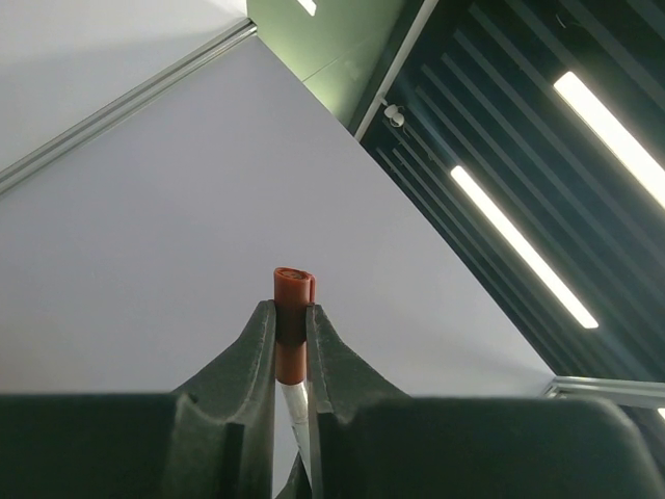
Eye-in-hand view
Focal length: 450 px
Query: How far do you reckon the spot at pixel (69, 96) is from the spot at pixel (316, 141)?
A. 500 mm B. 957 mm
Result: A.
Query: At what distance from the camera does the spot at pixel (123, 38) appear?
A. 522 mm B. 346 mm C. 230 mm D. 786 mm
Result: D.
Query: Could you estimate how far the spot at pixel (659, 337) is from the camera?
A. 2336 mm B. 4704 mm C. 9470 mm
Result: A.
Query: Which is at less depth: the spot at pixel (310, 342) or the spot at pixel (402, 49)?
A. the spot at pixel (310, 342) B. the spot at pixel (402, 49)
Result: A.
